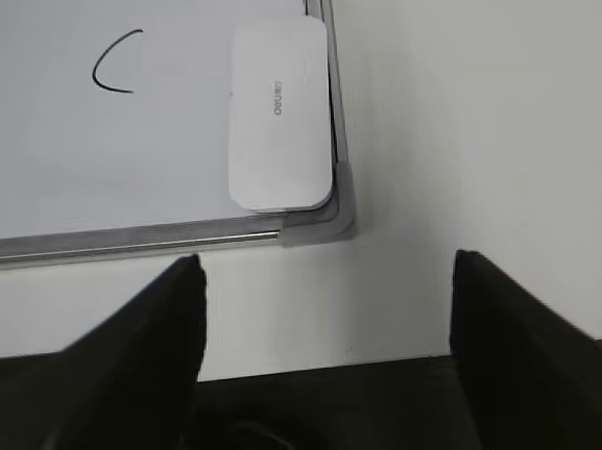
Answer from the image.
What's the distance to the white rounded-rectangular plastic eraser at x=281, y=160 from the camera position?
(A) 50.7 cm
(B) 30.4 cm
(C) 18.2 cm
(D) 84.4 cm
(B) 30.4 cm
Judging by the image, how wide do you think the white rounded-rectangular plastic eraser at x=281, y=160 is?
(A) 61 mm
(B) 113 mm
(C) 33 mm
(A) 61 mm
